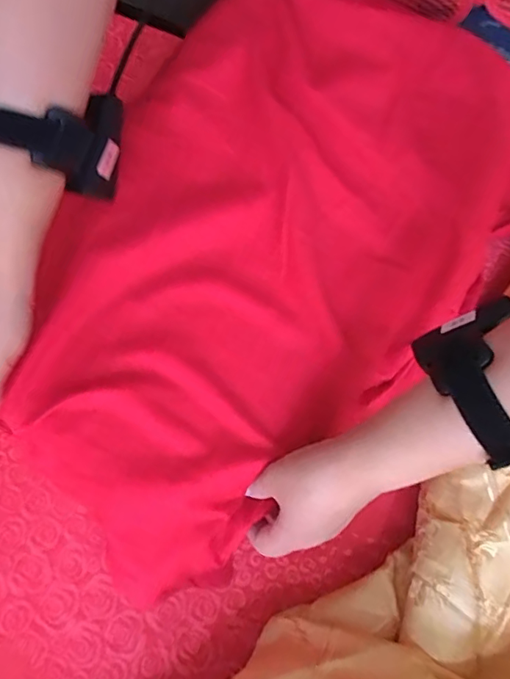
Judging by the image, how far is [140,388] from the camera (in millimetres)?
368

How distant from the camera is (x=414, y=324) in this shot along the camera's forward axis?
0.430 m

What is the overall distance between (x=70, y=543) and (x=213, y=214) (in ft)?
1.002

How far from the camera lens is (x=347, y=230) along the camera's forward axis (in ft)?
1.312

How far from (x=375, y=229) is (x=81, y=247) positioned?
0.773 feet

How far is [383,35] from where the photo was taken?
43.1 centimetres

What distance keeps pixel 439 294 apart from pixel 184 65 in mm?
310

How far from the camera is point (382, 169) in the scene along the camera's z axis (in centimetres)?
40.5

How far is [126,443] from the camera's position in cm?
36.3

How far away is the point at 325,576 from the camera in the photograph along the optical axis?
1.461 feet

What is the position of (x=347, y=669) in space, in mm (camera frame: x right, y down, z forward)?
(62, 225, 364)

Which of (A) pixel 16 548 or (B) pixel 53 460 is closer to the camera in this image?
(B) pixel 53 460

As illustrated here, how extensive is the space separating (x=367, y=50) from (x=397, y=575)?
0.451 m

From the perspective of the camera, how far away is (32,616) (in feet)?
1.384

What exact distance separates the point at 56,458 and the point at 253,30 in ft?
1.319

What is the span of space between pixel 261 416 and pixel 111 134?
22.7 centimetres

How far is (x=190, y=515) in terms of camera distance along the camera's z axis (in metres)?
0.363

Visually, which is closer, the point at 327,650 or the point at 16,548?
the point at 327,650

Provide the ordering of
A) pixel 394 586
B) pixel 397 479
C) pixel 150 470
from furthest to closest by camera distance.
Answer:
1. pixel 394 586
2. pixel 150 470
3. pixel 397 479

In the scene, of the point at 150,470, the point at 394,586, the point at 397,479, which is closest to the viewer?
the point at 397,479

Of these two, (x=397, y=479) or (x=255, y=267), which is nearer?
(x=397, y=479)

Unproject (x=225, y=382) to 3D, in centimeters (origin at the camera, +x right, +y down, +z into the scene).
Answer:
(-2.3, 3.1, 37.8)

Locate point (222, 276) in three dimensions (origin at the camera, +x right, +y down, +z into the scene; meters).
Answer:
(-0.027, -0.052, 0.389)
